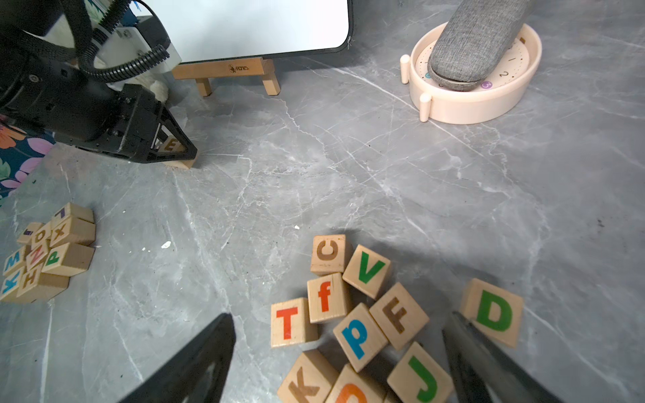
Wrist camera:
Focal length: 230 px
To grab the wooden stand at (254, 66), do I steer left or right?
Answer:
Left
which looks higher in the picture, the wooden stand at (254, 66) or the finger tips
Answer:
The wooden stand at (254, 66)
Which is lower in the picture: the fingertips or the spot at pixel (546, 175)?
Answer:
The fingertips
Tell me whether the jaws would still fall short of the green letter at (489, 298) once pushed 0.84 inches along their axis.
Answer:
Yes
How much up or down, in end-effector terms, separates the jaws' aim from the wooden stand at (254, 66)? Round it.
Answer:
Up 4 inches
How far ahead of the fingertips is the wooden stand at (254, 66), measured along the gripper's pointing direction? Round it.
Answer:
12 inches
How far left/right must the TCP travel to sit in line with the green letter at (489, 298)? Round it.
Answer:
Right 4 inches
